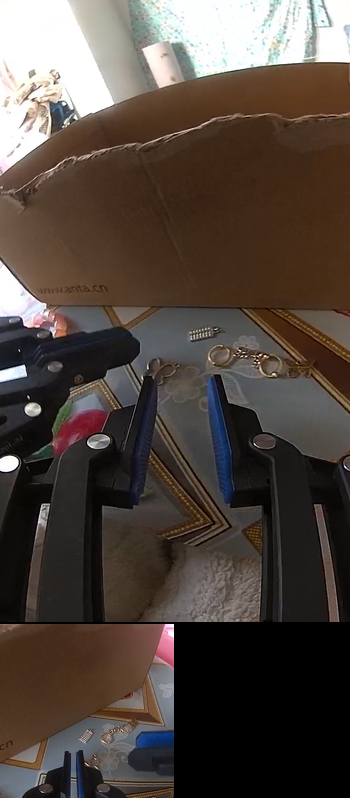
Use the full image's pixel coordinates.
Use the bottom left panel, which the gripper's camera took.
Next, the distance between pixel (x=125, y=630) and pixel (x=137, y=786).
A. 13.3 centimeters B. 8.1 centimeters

A

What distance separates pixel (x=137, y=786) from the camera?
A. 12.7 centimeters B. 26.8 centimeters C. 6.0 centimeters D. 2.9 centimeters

A

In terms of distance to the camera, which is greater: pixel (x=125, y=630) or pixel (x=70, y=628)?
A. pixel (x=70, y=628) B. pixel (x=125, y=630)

B

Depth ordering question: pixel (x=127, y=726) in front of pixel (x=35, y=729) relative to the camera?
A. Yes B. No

B

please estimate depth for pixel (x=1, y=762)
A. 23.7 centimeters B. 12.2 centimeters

B

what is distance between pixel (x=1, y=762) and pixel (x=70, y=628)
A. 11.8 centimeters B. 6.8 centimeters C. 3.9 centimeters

A

